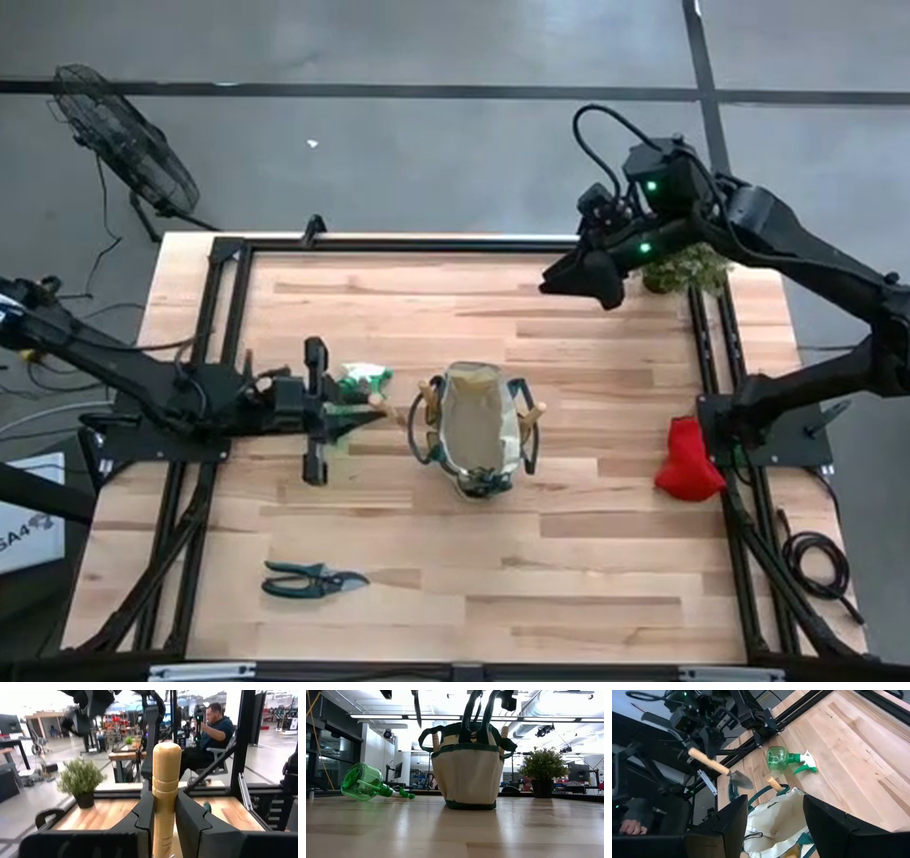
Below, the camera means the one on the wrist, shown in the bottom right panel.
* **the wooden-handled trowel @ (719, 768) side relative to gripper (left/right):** Left.
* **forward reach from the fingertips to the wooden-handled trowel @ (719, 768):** 0.223 m.
